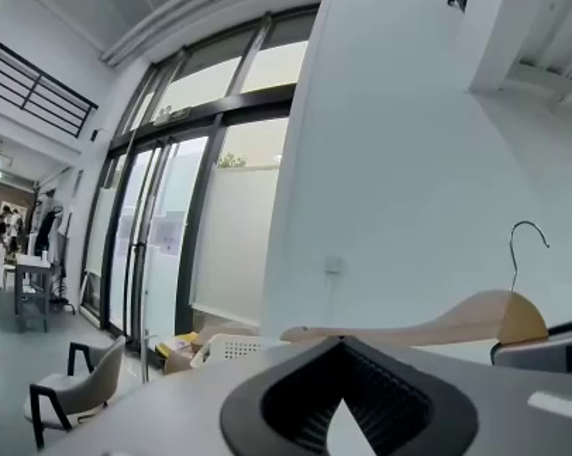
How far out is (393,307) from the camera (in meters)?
0.88

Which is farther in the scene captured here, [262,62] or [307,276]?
[262,62]

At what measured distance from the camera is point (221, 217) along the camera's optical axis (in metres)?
1.88

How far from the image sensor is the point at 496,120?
803 mm

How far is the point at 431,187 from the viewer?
2.989 ft

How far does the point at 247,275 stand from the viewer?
1.66 m

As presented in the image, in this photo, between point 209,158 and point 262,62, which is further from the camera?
point 262,62

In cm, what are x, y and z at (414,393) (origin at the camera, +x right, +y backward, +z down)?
(3.5, -4.4, 4.9)

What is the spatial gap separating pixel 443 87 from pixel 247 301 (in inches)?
80.83

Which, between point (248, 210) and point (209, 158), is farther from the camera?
point (209, 158)

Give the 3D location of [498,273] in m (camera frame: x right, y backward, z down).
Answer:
(1.015, -0.694, 0.225)

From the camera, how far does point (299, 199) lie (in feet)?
3.90

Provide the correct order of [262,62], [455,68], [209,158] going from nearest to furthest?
[455,68] < [209,158] < [262,62]

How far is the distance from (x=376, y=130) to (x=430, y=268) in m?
0.83

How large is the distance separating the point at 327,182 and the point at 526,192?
114.2 centimetres

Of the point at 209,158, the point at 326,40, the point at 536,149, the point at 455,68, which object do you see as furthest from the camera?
the point at 209,158

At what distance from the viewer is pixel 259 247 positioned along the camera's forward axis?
1.65 m

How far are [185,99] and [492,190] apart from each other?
3.45m

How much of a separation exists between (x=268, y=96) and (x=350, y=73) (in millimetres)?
820

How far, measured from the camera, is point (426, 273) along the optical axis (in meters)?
0.85

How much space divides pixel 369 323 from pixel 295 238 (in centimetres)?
58.2

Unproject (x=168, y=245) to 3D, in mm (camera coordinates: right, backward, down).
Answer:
(-1156, -2067, 162)

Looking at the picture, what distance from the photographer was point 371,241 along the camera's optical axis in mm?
987
